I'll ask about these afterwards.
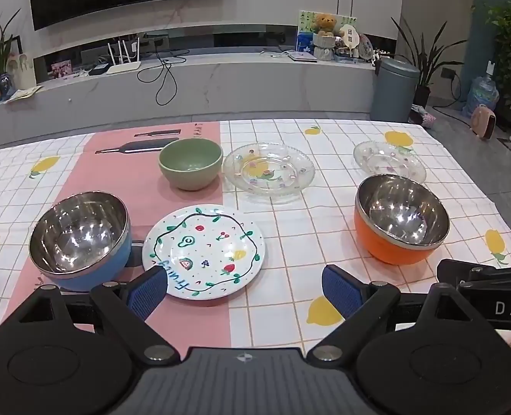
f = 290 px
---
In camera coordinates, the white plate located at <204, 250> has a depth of 32.7 cm.
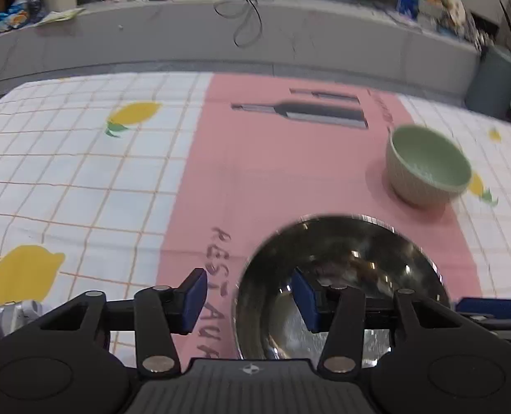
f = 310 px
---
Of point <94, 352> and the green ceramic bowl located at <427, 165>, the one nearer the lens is point <94, 352>.
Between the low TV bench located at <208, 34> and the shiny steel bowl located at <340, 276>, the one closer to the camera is the shiny steel bowl.
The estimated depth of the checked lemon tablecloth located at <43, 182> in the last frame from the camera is 27.0 cm.
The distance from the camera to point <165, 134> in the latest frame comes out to 32.5 cm.
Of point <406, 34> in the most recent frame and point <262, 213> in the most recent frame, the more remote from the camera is point <406, 34> in the most recent frame.
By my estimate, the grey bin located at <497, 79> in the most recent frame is 104.2 cm from the camera.
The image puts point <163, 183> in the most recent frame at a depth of 27.9 cm.
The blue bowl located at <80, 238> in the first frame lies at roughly 28.7 cm from the camera.
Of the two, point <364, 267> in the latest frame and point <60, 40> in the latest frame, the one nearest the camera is point <364, 267> in the latest frame.
